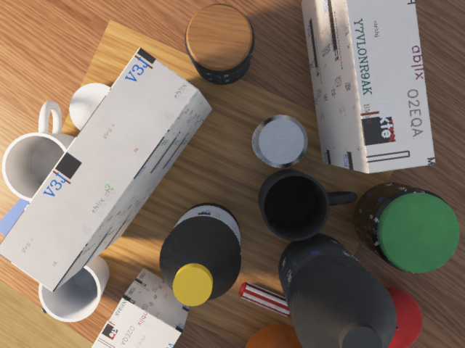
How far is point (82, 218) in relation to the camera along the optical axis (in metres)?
0.521

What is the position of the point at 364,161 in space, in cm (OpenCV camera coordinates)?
(10.4, -1.0, 54.7)

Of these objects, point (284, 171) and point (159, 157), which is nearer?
point (159, 157)

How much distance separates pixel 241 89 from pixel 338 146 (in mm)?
188

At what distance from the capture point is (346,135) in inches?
24.40

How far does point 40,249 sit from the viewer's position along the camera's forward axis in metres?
0.522

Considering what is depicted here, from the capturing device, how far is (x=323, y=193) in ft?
2.383

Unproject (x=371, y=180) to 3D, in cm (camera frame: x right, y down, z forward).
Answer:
(16.5, 0.8, 82.3)

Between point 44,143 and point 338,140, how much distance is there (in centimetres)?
35.8

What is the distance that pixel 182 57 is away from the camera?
2.682 feet

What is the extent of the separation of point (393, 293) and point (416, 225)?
126 mm

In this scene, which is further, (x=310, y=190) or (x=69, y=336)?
(x=69, y=336)

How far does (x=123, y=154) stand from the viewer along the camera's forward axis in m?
0.518

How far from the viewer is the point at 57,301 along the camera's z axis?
2.480 feet

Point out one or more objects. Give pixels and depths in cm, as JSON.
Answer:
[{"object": "box", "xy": [106, 172], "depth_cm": 51.9}, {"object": "mug", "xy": [35, 154], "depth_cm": 82.0}]

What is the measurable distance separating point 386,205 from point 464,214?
0.173 meters

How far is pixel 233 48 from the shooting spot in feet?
2.183

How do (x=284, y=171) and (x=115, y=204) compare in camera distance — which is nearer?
(x=115, y=204)
